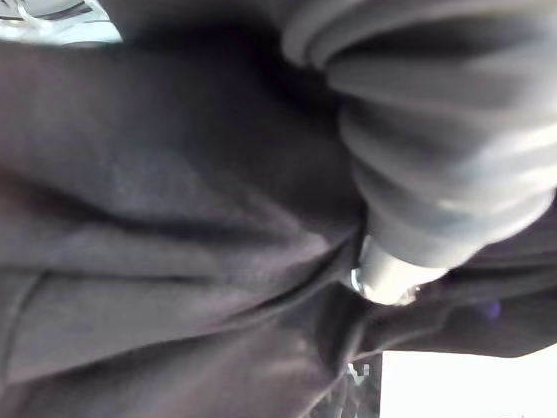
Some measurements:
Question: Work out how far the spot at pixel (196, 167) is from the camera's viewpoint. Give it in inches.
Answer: 3.5 in

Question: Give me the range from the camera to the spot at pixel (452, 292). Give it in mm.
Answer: 117 mm

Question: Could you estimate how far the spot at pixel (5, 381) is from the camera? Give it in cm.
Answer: 8.8 cm

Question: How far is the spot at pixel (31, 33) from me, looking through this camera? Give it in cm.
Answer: 37.6 cm

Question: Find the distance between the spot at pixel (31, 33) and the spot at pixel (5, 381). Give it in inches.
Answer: 17.0 in

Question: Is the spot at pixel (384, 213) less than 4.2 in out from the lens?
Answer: Yep

